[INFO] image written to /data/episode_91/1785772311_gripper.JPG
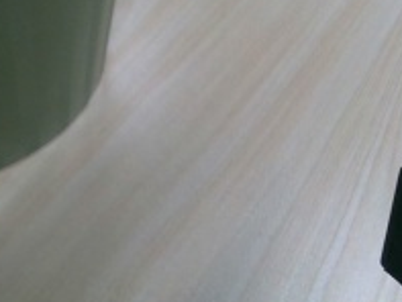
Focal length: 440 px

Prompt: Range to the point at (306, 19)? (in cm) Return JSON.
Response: {"value_cm": 27.0}

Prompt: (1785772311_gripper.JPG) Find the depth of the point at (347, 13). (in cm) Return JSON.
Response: {"value_cm": 28.0}

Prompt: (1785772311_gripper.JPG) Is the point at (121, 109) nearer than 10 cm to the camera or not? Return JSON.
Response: {"value": false}

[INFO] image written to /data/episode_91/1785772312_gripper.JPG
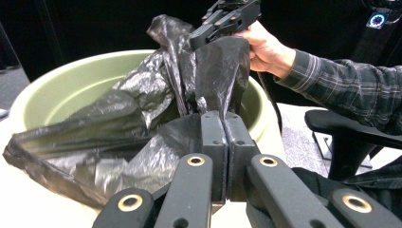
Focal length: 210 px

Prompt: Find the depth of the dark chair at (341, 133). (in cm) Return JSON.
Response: {"value_cm": 49.3}

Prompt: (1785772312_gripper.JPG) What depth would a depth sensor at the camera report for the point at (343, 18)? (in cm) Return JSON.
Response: {"value_cm": 112.0}

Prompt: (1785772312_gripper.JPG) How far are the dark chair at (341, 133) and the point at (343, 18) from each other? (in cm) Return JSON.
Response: {"value_cm": 95.7}

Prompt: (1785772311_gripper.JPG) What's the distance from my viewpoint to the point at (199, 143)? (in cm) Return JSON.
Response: {"value_cm": 20.9}

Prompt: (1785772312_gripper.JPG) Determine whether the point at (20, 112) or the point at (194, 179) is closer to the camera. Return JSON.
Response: {"value": "point at (194, 179)"}

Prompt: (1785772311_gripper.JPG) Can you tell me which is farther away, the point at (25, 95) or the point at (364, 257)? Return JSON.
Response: {"value": "point at (364, 257)"}

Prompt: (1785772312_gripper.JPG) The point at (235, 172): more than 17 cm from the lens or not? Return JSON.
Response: {"value": false}

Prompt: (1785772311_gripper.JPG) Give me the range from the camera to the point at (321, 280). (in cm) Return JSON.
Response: {"value_cm": 18.6}

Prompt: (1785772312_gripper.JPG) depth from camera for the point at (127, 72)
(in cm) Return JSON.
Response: {"value_cm": 27.6}

